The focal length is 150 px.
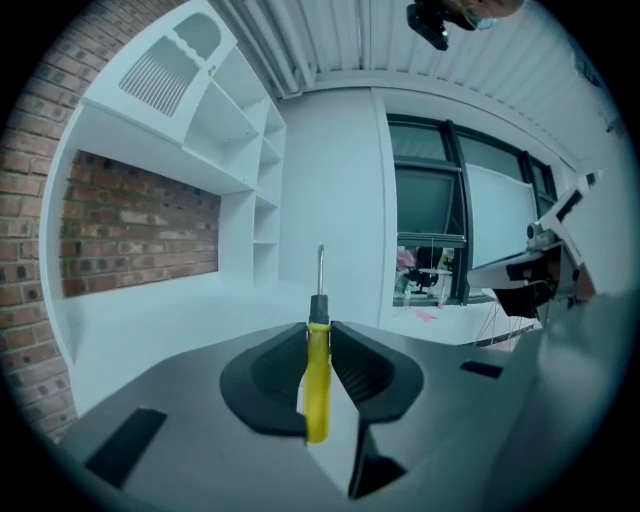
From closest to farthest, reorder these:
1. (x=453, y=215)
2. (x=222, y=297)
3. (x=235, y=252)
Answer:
(x=222, y=297) → (x=235, y=252) → (x=453, y=215)

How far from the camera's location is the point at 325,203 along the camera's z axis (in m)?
1.130

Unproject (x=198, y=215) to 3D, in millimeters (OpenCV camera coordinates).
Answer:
(-608, -185, 639)

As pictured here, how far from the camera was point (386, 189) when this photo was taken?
1.066m

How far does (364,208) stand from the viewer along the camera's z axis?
1.095 m

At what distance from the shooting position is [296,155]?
1156 millimetres

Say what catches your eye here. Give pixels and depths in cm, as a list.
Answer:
- screwdriver (317, 385): 8.7 cm

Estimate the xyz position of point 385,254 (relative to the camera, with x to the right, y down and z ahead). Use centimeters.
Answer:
(51.3, 2.1, 108.2)

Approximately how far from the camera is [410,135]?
4.382 ft

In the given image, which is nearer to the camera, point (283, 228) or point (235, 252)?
point (235, 252)

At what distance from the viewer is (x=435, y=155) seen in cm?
130.2

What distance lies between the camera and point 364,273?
1109mm

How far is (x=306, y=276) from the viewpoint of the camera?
45.84 inches

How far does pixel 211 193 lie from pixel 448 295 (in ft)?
7.400

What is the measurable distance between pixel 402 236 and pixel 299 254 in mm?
952

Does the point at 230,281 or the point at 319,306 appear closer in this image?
the point at 319,306

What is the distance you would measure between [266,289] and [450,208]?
190.1 centimetres

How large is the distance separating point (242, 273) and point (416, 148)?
6.822ft
